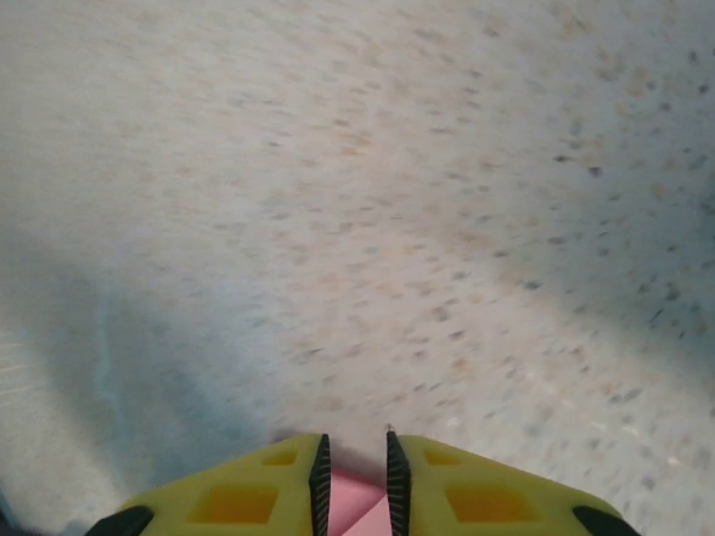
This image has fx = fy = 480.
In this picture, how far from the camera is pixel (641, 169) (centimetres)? 10.6 cm
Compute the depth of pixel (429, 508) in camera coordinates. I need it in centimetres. 6.2 cm
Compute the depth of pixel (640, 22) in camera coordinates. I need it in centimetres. 10.5 cm
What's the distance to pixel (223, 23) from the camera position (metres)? 0.195 m
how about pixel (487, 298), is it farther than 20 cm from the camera no
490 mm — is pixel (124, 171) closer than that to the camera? yes
